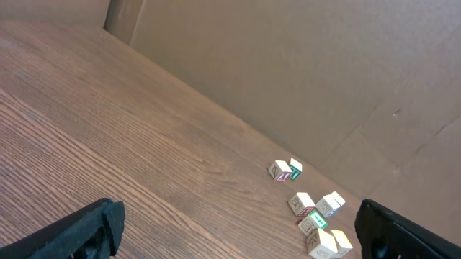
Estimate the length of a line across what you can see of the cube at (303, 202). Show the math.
True size: about 3.8 cm
Endpoints: (293, 210), (310, 198)
Size in the image = sqrt((310 - 293)^2 + (210 - 198)^2) = 21 px
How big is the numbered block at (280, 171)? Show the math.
True size: about 4.0 cm
Endpoints: (274, 163), (286, 178)
Size in the image = sqrt((286 - 274)^2 + (178 - 163)^2) = 19 px
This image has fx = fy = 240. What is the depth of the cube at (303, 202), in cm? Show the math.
Distance = focal length * true size / size in the image = 240 * 3.8 / 21 = 43.4 cm
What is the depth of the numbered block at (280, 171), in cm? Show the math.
Distance = focal length * true size / size in the image = 240 * 4.0 / 19 = 50.5 cm
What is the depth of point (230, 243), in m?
0.300
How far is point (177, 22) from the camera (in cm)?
63.2
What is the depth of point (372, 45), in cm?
50.4
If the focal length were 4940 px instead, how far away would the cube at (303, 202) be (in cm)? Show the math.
Distance = focal length * true size / size in the image = 4940 * 3.8 / 21 = 893.9 cm
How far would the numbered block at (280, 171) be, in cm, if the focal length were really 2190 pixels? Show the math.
Distance = focal length * true size / size in the image = 2190 * 4.0 / 19 = 461.1 cm
